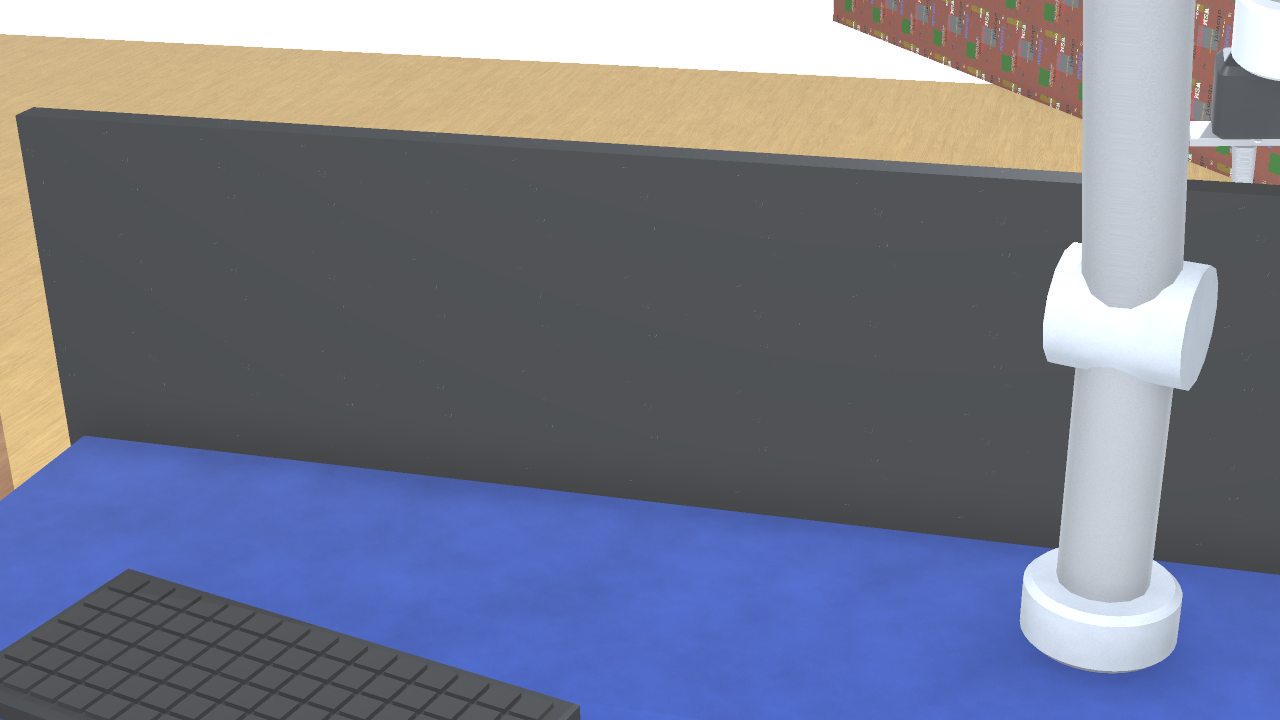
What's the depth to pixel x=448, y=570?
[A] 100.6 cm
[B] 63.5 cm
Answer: [A]
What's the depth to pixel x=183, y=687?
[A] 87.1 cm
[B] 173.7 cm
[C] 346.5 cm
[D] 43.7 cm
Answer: [A]
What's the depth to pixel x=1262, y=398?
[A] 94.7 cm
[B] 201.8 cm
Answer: [A]
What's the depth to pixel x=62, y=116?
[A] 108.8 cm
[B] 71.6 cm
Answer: [A]
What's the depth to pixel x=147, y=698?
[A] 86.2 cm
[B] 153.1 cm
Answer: [A]
